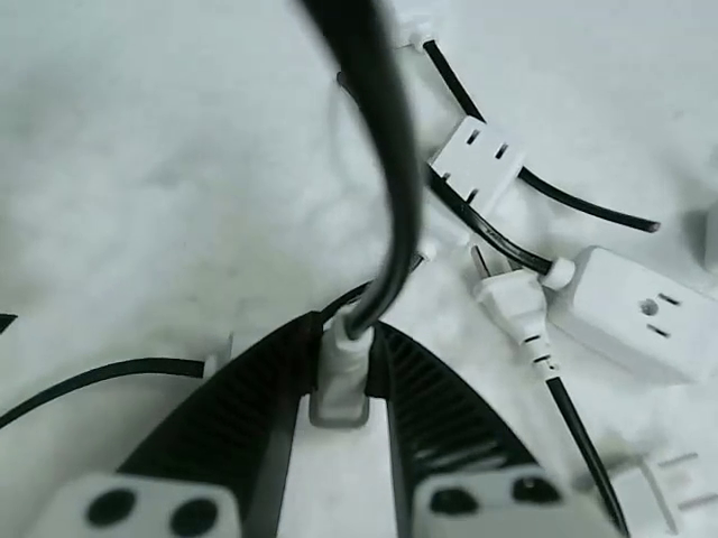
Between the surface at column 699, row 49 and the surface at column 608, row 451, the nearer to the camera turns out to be the surface at column 608, row 451.
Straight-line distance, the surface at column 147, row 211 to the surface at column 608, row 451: 19.2 cm.
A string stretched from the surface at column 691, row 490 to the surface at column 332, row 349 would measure 13.2 cm.
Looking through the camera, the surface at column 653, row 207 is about 20.5 cm away.
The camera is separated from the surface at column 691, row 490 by 16.4 cm.
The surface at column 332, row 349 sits 12.4 cm from the camera.
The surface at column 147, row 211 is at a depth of 20.9 cm.
